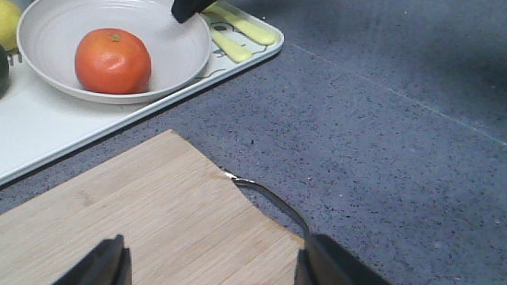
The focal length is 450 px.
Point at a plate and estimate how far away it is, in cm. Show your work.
Pixel: (53, 25)
Opposite edges: (17, 42), (210, 42)
Apparent size = 210 - 17 = 193 px
Actual size ≈ 19.6 cm
Depth = focal length · actual size / apparent size = 450 · 19.6 / 193 = 45.7 cm
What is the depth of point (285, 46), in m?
0.525
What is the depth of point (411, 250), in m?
0.316
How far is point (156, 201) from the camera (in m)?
0.338
